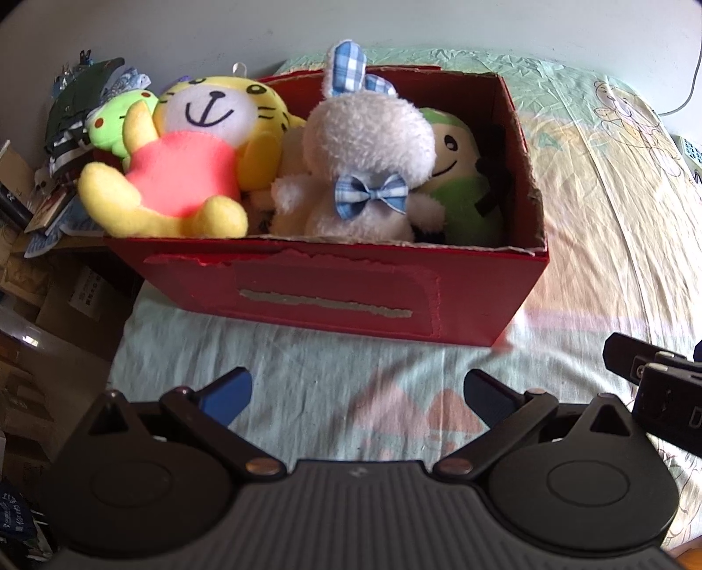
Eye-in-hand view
(1) What's the distance from my viewpoint to the small green frog @ (113, 122)?
Solution: Close to 0.344 meters.
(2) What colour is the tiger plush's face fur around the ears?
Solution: yellow
(3) I'd like the distance from the camera to the surface at (218, 236).
Solution: Around 0.178 meters.
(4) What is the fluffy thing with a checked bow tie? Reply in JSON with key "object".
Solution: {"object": "plush bunny"}
(5) Work out how far the green-capped doll @ (457, 171) is from the camera's viewpoint.
Solution: 0.198 meters from the camera.
(6) How far off is the surface at (546, 305) from whoever took this picture?
Solution: 0.249 meters or so.
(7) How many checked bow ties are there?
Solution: just one
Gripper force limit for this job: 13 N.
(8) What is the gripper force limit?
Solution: 13 N
